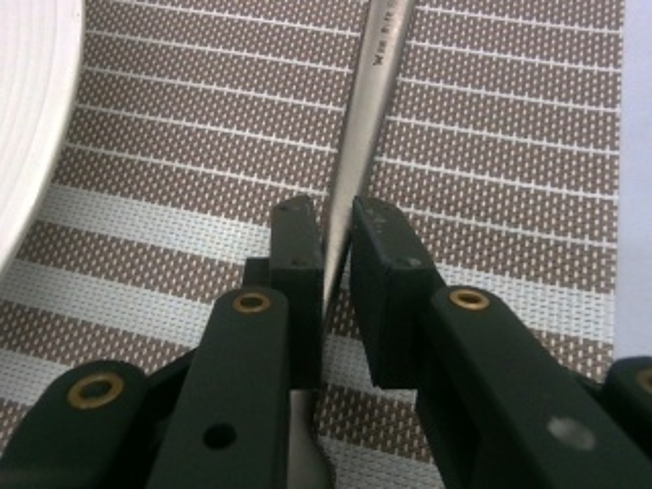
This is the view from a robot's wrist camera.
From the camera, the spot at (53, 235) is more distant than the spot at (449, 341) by 5.0cm.
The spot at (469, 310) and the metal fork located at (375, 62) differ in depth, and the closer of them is the spot at (469, 310).
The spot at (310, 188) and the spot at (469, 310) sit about 5.9cm from each other.
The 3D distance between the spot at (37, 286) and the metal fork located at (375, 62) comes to 10.8cm.
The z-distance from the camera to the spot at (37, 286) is 11.1cm.
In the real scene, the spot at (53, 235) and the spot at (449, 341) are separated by 10.5cm, point to point.
